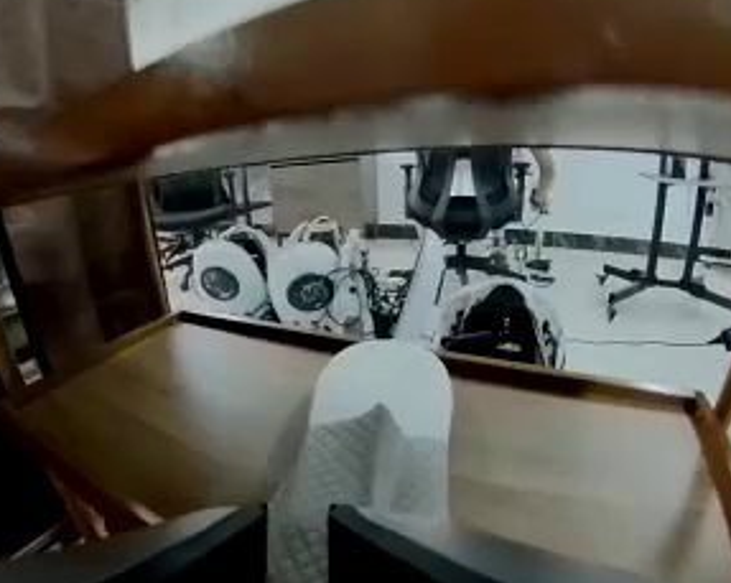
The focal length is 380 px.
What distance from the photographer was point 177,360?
1.373 feet

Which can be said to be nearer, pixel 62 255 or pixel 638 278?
pixel 62 255

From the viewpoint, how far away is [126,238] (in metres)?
0.550

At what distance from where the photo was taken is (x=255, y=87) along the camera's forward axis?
6.7 centimetres

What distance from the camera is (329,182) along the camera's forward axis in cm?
297.3

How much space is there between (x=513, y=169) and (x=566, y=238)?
49.94 inches

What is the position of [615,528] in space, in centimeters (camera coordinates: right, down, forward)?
(16.5, 14.6, 20.4)

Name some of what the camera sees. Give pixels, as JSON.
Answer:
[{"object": "white quilted slipper", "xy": [365, 439]}]

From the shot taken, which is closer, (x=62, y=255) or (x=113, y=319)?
(x=62, y=255)

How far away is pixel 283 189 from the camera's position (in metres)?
3.092

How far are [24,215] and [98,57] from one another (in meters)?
0.263

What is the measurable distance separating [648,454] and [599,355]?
141.3 centimetres

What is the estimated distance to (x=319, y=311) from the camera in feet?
4.623

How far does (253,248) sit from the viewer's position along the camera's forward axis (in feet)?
5.796

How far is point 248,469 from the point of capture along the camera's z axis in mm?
268

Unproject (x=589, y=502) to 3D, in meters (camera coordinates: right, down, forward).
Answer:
(0.156, 0.138, 0.226)

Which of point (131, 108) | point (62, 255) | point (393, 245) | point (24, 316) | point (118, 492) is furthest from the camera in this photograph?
point (393, 245)

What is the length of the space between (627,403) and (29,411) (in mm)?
600
